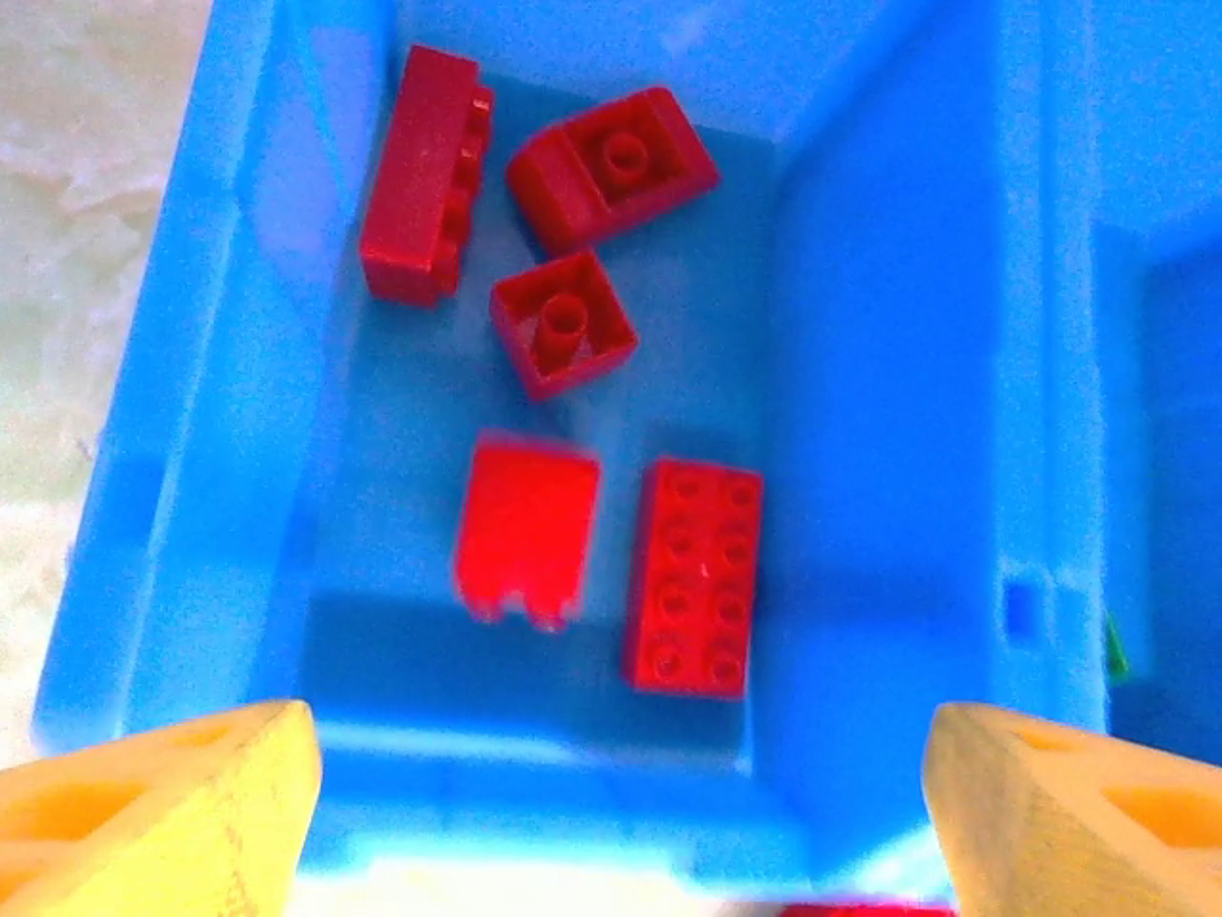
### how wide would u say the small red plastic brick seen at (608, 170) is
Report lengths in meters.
About 0.035m, judging by the image.

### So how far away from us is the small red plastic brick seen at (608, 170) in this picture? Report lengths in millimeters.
The camera is 221mm from the small red plastic brick seen at (608, 170).

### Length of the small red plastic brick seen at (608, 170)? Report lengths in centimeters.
around 5.8cm

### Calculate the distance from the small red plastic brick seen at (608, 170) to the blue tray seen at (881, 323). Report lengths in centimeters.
Approximately 9.3cm.

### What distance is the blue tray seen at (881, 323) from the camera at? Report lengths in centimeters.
18.1cm from the camera.

